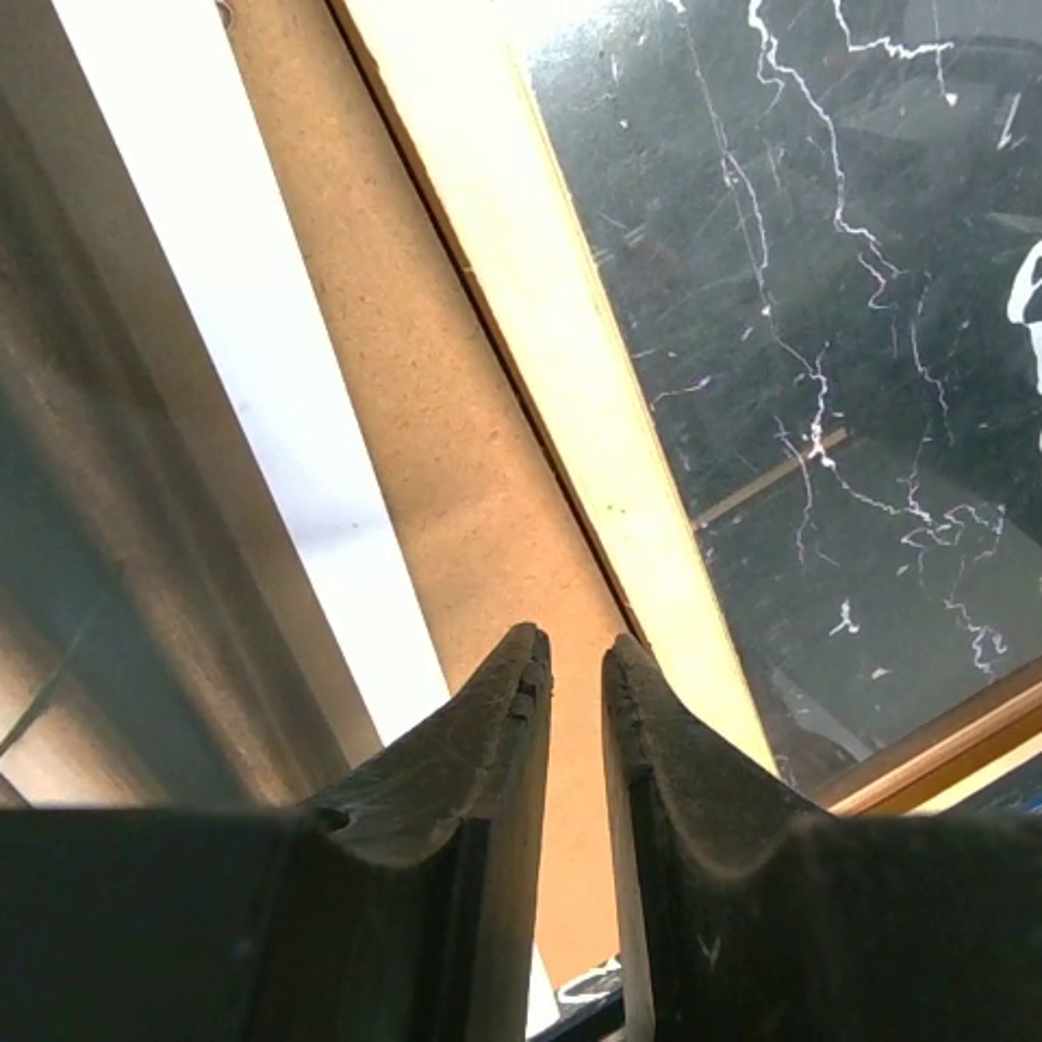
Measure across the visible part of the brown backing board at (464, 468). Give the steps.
Actual span ≈ 2.9 cm
Endpoints: (383, 497), (539, 442)
Span in the image = √((539 − 383)² + (497 − 442)²) = 165 px
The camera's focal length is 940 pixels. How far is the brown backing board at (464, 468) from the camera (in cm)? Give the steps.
Distance = focal length × actual span / span in the image = 940 × 2.9 / 165 = 16.5 cm
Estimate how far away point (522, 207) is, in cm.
13.0
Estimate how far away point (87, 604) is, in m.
0.153
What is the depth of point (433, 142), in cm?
12.1
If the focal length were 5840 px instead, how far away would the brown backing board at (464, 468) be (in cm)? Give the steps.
Distance = focal length × actual span / span in the image = 5840 × 2.9 / 165 = 102.6 cm
